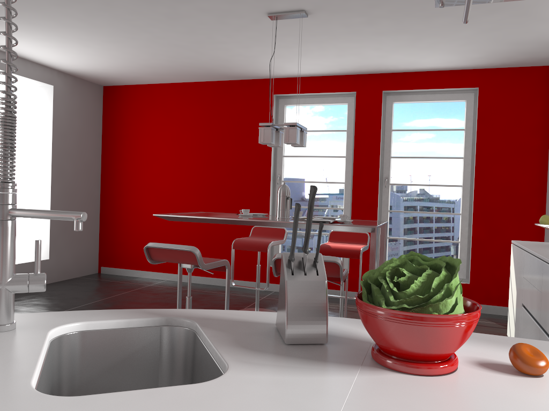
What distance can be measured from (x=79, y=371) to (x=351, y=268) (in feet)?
15.2

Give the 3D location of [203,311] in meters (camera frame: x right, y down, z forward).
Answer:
(-0.18, 0.27, 1.22)

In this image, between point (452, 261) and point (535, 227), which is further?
point (535, 227)

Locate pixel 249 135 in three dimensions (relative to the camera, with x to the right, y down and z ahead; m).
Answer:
(-0.32, -0.87, 5.90)

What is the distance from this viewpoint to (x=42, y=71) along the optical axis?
555 cm

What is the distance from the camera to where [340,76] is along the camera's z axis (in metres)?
5.53

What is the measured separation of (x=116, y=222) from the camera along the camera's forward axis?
6534 mm

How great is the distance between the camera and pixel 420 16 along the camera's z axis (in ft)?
12.0

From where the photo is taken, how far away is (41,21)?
160 inches

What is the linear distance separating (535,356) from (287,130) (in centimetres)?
287

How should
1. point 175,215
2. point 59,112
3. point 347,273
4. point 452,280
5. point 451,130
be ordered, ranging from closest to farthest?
point 452,280, point 347,273, point 175,215, point 451,130, point 59,112

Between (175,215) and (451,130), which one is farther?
(451,130)

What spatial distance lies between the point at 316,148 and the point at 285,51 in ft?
4.65

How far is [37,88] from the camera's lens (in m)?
5.81

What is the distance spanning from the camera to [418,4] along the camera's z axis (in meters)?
3.43

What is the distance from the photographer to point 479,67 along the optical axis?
5.01 meters

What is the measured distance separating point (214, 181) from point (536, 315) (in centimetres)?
406

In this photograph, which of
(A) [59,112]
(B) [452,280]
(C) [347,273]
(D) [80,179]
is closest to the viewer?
(B) [452,280]

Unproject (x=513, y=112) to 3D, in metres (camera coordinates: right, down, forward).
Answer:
(2.49, -0.97, 4.95)

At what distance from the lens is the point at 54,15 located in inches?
155

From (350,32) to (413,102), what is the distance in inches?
63.8

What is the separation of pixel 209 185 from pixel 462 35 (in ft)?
11.1

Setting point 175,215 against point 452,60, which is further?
point 452,60
